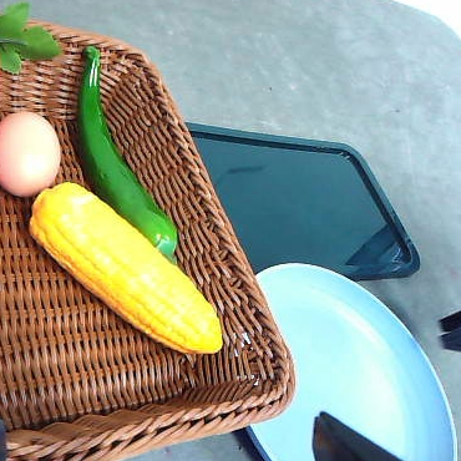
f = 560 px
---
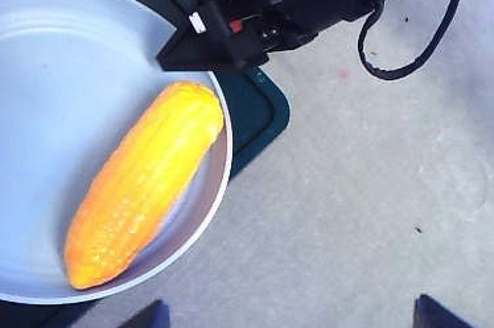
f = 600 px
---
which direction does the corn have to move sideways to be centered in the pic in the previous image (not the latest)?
Right
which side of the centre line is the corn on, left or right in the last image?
Left
